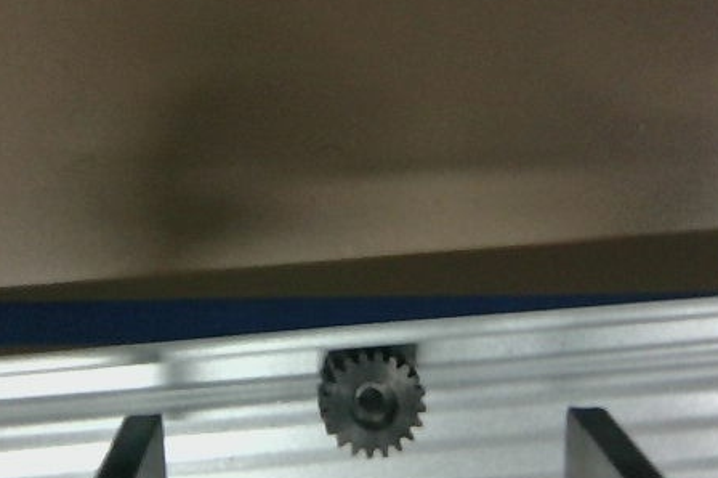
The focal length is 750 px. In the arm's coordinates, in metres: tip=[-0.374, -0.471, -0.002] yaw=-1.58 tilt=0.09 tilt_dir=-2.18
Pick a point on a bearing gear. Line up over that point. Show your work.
Bearing gear: pixel (369, 393)
Where the gripper would land: (361, 437)
Gap right in the picture ≈ 0.001 m
Gap up in the picture ≈ 0.014 m
Picture right, in the arm's axes = (cos(yaw), sin(yaw)) = (cos(-1.58), sin(-1.58)) = (-0.009, -1.000)
Picture up, in the arm's axes = (-sin(yaw), cos(yaw)) = (1.000, -0.009)
Move = gap right × picture right + gap up × picture up = 0.001 × (-0.009, -1.000) + 0.014 × (1.000, -0.009) = (0.014, -0.001) m
Goal = tip + move = (-0.374, -0.471) + (0.014, -0.001) = (-0.360, -0.472) m
Distance to move = √(0.014² + (-0.001)²) = 0.014 m
Lined up before the move (within 0.02 m)? 0.014 < 0.02, so yes
